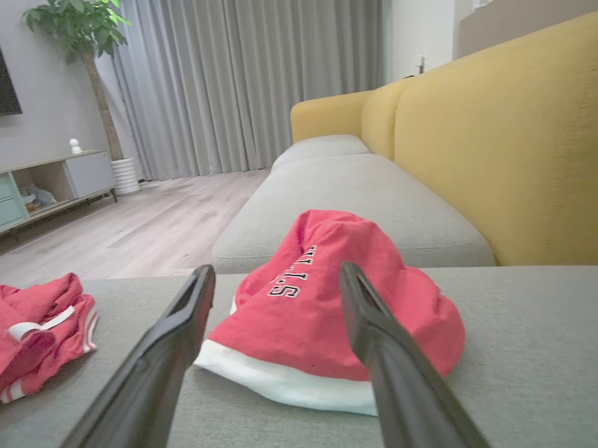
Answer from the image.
Tell me the distance from the viewpoint to point (62, 100). Round it. 2.7 metres.
i need the depth for point (86, 173)
Round it. 2.4 metres.
distance from camera to point (479, 313)? Round it. 0.3 metres.
Compute the depth of point (387, 220) in camera coordinates. Round it. 0.6 metres.
does point (180, 156) exceed 2 metres in distance from the camera Yes.
Next, the distance between point (62, 100) and point (180, 156). Round it. 1.3 metres.
Distance of point (571, 201) from the lens? Round it. 0.5 metres.
In the actual world, point (387, 220) is how far from point (86, 173)? Round it. 2.7 metres.
